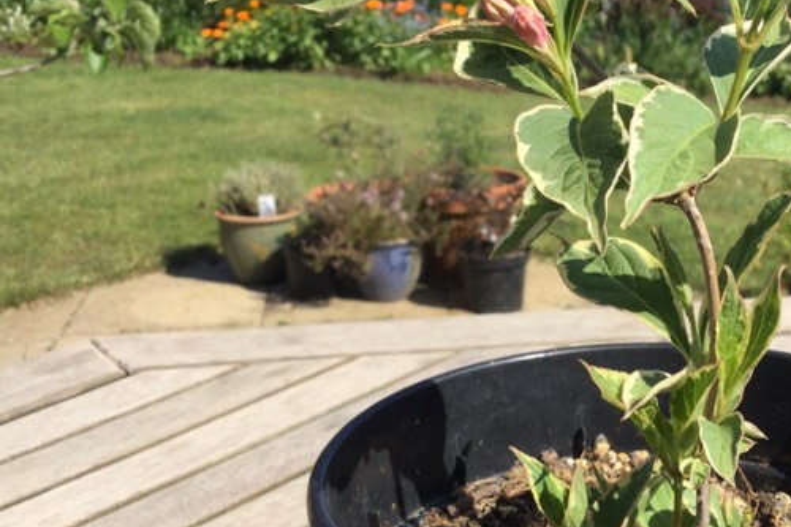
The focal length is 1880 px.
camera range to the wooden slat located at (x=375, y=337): 133 centimetres
